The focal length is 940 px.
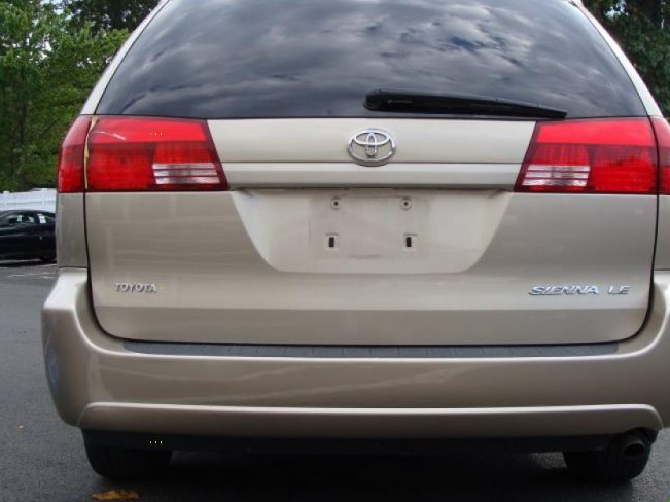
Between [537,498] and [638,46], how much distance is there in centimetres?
1233

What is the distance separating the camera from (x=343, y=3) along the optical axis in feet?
10.1

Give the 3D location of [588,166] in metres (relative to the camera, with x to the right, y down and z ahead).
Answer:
(0.76, -0.26, 2.80)

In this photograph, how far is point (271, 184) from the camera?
2.78 m

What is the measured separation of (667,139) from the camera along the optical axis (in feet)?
9.48

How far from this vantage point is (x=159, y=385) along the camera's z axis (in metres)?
2.76

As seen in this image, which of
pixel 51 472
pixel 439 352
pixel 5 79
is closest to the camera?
pixel 439 352

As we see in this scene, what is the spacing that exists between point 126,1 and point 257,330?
1566 inches

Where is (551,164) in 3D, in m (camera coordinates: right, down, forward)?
(0.65, -0.26, 2.78)

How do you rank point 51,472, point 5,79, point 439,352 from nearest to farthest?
point 439,352 → point 51,472 → point 5,79

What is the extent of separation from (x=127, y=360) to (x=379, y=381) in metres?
0.74

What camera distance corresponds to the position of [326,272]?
2.77 meters

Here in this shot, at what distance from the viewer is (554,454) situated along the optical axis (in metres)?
4.36

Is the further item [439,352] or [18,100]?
[18,100]

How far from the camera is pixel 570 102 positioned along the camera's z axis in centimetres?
285

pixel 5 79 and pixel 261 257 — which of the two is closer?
pixel 261 257

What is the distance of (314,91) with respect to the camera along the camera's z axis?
9.28ft

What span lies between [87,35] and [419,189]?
2898 cm

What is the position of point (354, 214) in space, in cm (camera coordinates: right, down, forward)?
(6, -11, 279)

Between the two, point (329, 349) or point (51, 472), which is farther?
point (51, 472)

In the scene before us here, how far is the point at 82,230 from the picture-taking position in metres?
2.88

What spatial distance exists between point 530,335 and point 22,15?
95.5 ft

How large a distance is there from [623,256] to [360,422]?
3.05 feet
